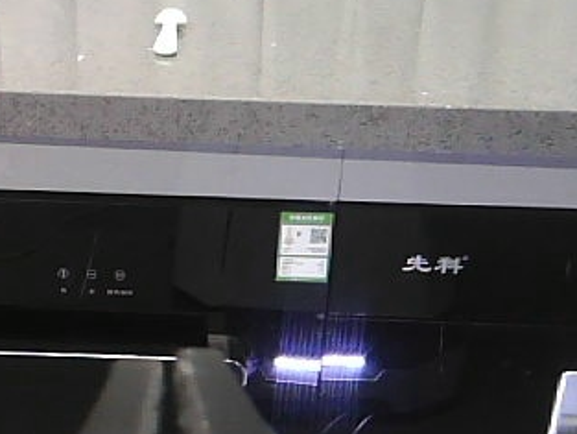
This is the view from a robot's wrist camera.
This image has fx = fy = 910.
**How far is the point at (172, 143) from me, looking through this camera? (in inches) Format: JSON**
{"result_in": 28.8}

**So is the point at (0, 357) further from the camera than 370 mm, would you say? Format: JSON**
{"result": true}

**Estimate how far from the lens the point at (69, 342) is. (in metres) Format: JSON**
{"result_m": 0.792}

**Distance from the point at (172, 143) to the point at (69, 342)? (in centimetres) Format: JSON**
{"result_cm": 20.5}

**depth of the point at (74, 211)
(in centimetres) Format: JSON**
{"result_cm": 75.2}

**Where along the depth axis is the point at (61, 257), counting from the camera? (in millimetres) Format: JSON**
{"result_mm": 768}

